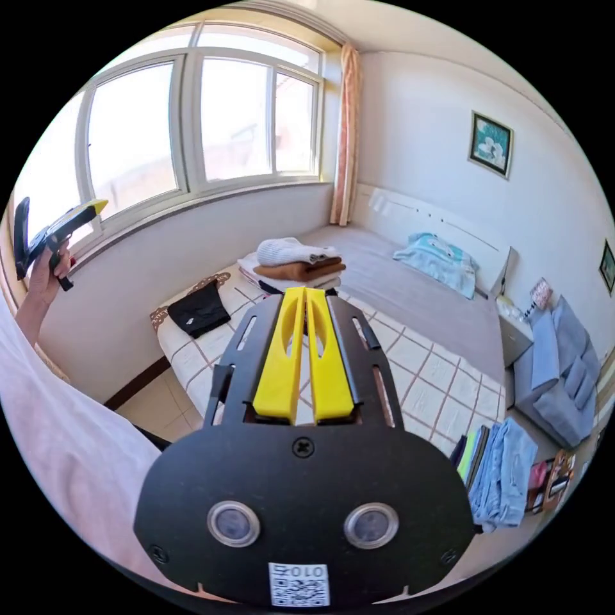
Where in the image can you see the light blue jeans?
(505, 474)

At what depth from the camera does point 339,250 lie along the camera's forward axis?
1834 millimetres

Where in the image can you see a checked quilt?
[442,391]
